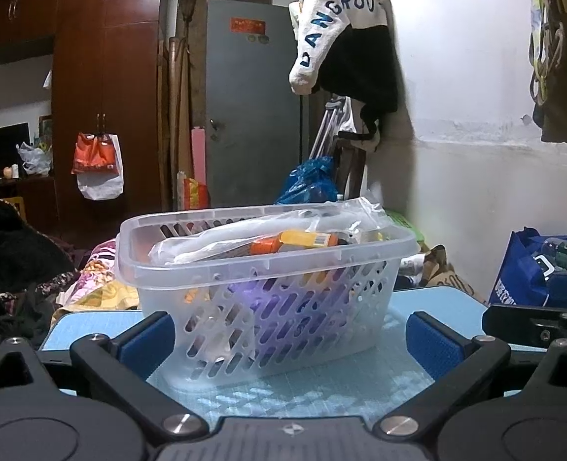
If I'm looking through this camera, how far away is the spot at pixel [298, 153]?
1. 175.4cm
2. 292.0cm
2
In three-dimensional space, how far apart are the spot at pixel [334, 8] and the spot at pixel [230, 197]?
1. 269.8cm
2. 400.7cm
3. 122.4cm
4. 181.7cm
4
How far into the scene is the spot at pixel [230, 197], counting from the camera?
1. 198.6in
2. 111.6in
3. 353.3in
2
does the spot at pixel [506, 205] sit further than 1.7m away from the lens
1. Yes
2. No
2
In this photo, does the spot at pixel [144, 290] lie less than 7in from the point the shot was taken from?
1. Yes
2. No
2
